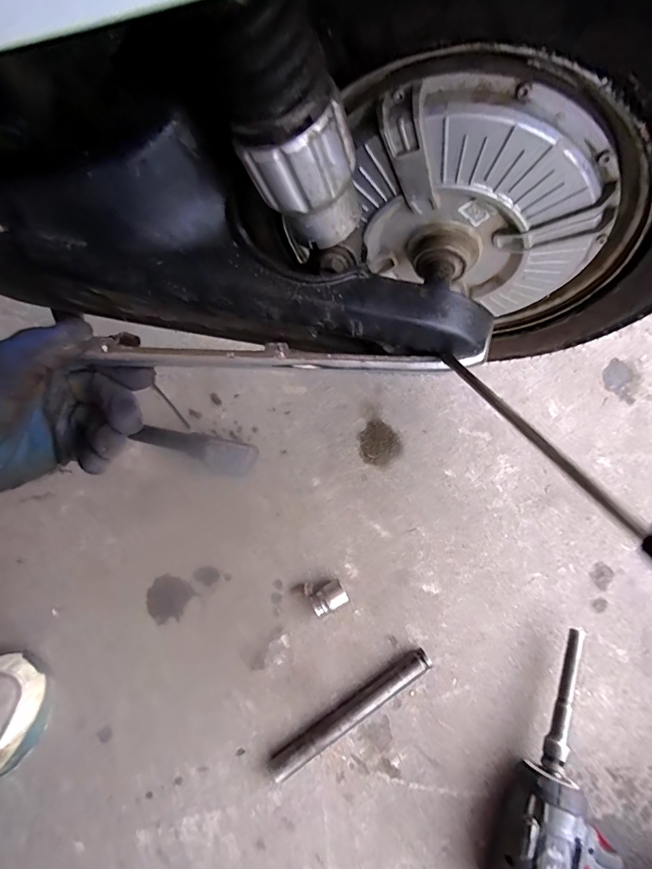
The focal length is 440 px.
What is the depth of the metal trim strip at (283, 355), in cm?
26.7
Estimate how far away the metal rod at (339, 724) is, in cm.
45.5
